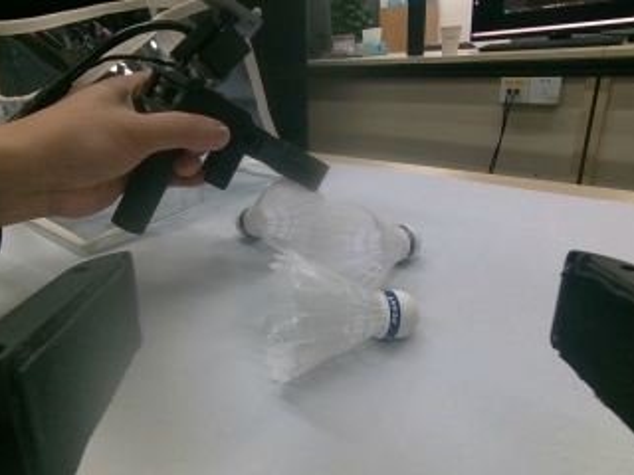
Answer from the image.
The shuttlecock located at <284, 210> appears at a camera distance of 30.8 centimetres.
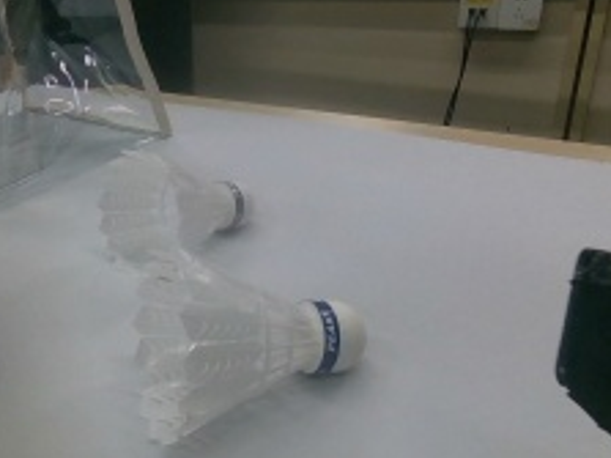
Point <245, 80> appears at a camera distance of 179.9 centimetres.
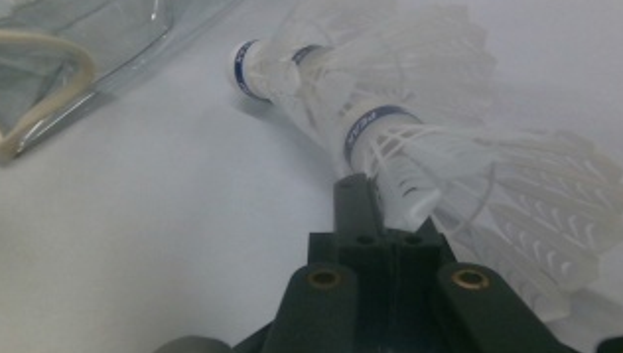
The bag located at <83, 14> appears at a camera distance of 31.6 centimetres.
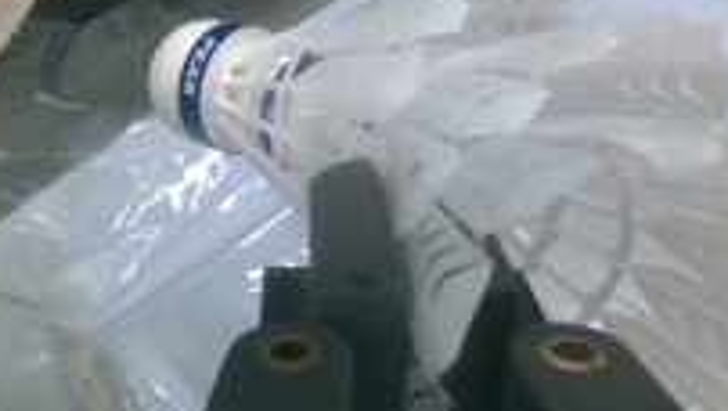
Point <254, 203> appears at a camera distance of 32.4 centimetres.
